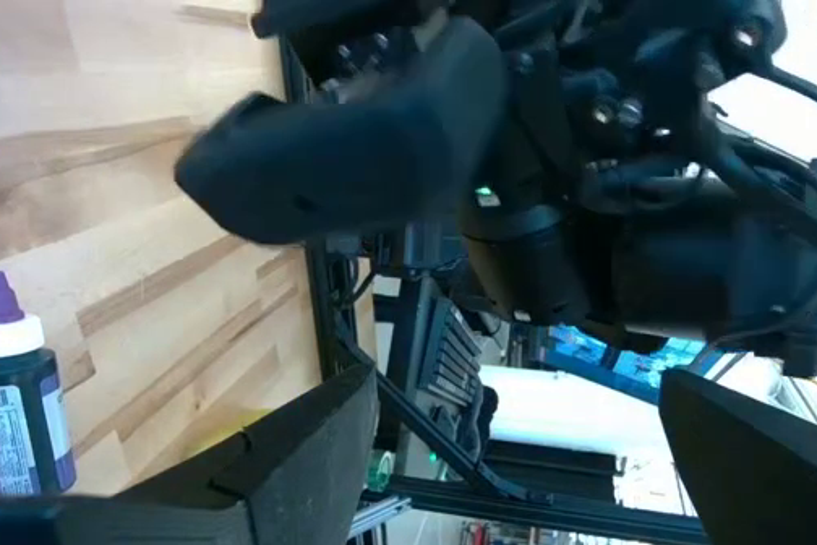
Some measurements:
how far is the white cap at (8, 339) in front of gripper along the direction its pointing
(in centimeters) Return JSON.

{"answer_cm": 13.2}

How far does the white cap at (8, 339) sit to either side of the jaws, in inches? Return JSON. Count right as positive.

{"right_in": -9.3}

